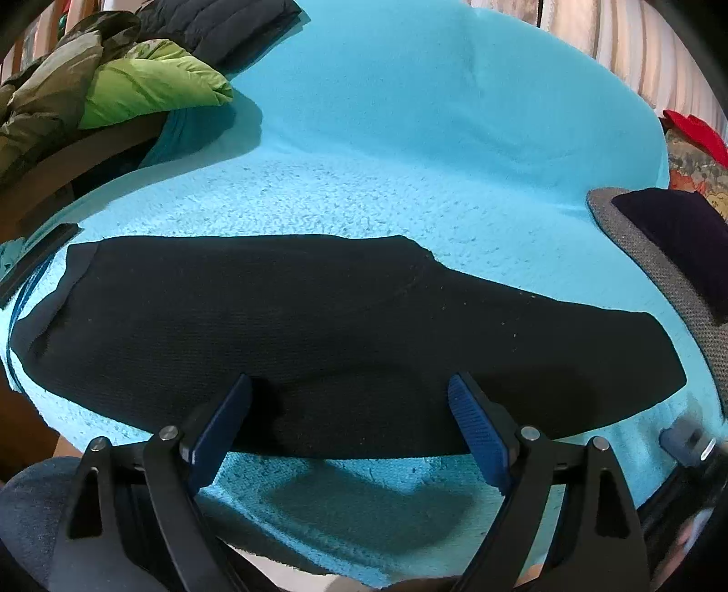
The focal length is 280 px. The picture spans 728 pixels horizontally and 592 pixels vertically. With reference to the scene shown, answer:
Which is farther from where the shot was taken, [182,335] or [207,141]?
[207,141]

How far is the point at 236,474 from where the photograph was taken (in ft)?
0.31

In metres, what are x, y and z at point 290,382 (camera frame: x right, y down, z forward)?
(-0.027, 0.037, 0.118)

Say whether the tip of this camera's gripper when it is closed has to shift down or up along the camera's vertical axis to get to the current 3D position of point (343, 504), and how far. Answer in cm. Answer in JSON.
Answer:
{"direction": "down", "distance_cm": 4.9}

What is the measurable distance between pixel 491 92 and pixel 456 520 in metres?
0.69

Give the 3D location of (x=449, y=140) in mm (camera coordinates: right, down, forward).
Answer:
(207, -335, 498)

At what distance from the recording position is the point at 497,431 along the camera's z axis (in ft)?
0.23

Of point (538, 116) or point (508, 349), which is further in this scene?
point (538, 116)

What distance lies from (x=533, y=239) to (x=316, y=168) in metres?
0.35

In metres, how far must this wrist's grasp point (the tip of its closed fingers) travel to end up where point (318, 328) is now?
0.03

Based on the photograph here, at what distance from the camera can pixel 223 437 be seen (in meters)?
0.08

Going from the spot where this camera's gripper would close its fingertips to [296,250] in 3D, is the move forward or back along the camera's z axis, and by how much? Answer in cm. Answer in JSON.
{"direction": "forward", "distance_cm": 4.1}

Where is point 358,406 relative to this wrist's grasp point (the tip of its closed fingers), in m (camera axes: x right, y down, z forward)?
(0.003, 0.012, -0.015)

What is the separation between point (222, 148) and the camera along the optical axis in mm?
524

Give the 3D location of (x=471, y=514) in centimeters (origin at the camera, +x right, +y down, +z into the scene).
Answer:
(5.3, 9.6, 8.9)

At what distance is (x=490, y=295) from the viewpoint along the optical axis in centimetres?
16.6

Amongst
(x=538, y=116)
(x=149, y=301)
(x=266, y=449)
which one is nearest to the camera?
(x=266, y=449)

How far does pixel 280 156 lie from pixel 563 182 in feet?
2.16

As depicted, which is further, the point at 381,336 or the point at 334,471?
the point at 381,336

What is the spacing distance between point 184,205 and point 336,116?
1.270ft

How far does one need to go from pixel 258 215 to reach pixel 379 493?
258mm

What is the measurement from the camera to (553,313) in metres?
0.17

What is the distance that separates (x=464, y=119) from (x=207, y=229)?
545 mm

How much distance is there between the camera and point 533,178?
509 millimetres

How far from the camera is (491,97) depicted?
43.6 centimetres

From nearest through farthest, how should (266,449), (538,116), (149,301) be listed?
1. (266,449)
2. (149,301)
3. (538,116)

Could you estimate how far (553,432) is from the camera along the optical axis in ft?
0.37
